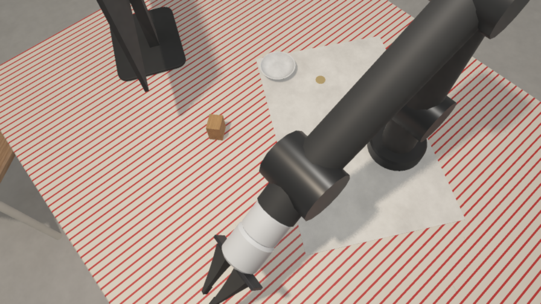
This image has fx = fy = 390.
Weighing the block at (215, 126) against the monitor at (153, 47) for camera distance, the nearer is the block.
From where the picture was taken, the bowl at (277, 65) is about 949 mm away.
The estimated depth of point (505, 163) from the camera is 814 mm.
